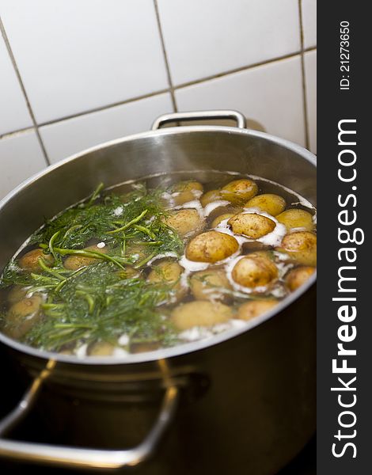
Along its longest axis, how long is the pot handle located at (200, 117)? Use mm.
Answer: 96
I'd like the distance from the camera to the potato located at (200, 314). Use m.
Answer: 0.686
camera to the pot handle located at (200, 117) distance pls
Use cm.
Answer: 82.9
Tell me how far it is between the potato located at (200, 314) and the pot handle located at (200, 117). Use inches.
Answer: 9.8
